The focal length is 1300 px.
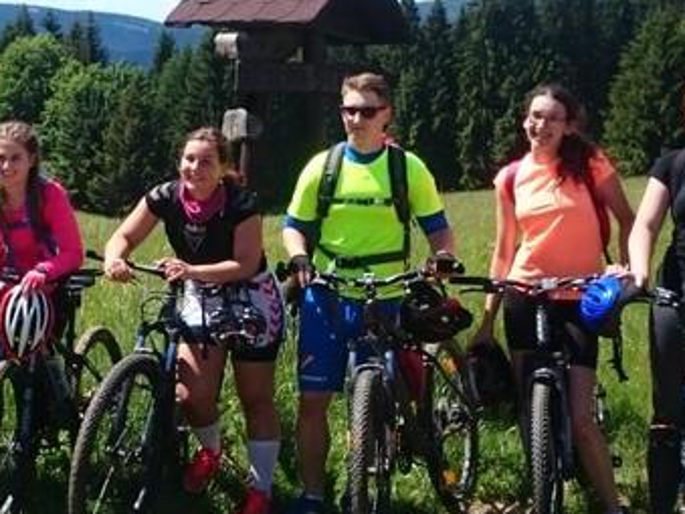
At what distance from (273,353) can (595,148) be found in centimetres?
192

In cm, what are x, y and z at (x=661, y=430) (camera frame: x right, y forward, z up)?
(150, 661, -82)

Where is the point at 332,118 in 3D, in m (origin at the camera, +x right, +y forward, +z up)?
(-0.09, 10.20, 1.08)

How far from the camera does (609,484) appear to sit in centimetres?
675

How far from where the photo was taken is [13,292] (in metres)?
6.41

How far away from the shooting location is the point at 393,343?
6668 mm

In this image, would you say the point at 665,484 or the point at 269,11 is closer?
the point at 665,484

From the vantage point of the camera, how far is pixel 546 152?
6874mm

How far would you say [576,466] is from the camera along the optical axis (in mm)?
6889

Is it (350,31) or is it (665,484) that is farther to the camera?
(350,31)

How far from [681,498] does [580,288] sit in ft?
3.46

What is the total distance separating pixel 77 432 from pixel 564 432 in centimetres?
246

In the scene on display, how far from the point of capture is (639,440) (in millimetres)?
8867

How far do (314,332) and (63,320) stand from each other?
1342 mm

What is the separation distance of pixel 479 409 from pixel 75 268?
247 centimetres

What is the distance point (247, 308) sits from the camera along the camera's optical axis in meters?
6.67

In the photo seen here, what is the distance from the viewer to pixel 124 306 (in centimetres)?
1030

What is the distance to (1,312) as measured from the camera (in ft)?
20.9

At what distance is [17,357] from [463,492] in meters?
2.73

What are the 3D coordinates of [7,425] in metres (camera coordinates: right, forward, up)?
(-1.95, 7.43, -0.99)

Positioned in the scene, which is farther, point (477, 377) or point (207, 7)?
point (207, 7)
